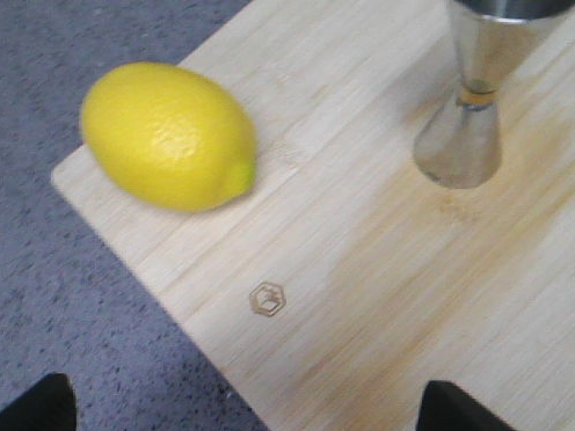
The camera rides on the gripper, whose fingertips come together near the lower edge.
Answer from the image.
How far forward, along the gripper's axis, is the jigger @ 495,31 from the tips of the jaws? about 0.090 m
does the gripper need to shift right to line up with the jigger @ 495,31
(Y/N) Y
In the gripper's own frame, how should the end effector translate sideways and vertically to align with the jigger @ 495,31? right: 0.076 m; up: 0.074 m
